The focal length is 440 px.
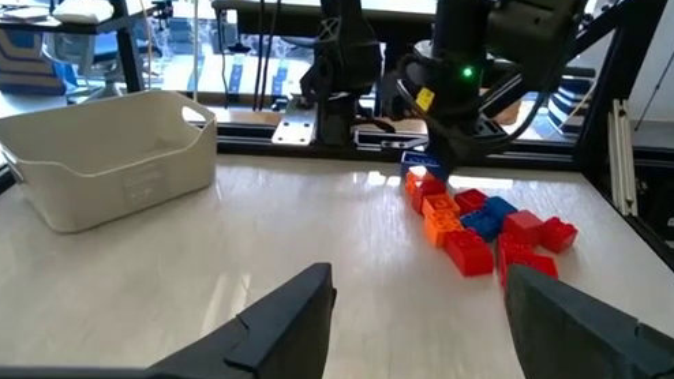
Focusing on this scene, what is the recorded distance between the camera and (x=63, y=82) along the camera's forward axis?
296.0 cm

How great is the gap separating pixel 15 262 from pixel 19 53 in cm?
316.0

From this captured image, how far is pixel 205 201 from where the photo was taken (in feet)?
1.664

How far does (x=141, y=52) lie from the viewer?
2.158 m

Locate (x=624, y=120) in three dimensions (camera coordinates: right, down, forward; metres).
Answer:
(0.368, -0.089, 0.543)

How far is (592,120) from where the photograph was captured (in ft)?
1.866

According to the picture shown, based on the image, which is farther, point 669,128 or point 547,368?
point 669,128

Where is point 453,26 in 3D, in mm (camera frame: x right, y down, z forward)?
(112, -155, 420)

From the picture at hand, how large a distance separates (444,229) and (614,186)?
10.55 inches

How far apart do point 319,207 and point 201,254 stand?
140mm

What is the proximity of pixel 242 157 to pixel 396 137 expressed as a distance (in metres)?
0.221

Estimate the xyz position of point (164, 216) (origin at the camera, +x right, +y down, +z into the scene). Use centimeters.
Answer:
(-18.1, 2.9, 47.7)

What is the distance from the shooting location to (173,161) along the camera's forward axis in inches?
19.04

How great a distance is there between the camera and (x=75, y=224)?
43.9cm

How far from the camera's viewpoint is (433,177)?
20.16 inches

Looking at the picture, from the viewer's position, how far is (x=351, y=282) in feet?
1.294

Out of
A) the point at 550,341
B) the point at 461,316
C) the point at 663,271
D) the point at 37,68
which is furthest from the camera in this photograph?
the point at 37,68

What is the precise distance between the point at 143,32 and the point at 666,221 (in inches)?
86.04

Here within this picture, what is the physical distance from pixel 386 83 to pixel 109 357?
350mm

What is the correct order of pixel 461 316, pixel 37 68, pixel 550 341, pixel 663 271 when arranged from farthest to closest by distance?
1. pixel 37 68
2. pixel 663 271
3. pixel 461 316
4. pixel 550 341

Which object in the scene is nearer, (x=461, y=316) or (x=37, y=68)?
(x=461, y=316)

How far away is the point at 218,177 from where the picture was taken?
1.812 feet
